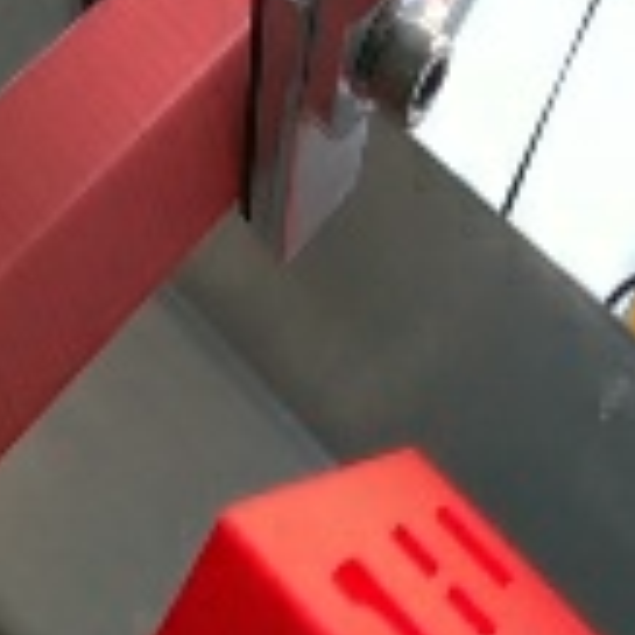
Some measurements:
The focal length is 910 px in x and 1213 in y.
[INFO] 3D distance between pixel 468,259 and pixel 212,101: 44 cm.
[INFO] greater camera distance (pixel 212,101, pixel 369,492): Pixel 369,492.
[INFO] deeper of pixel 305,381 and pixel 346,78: Pixel 305,381.
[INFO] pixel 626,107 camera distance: 74 cm.
